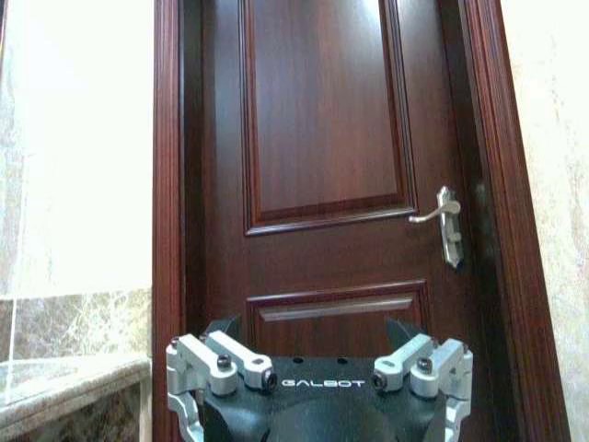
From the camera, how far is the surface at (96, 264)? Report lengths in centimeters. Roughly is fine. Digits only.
78

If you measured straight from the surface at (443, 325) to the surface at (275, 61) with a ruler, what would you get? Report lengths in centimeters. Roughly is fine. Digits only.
70

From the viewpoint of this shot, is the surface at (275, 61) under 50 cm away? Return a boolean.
false

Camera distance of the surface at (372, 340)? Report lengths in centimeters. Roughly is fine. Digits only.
74

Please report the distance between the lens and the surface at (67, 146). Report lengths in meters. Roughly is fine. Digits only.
0.83

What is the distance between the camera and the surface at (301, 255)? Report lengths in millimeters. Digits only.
796

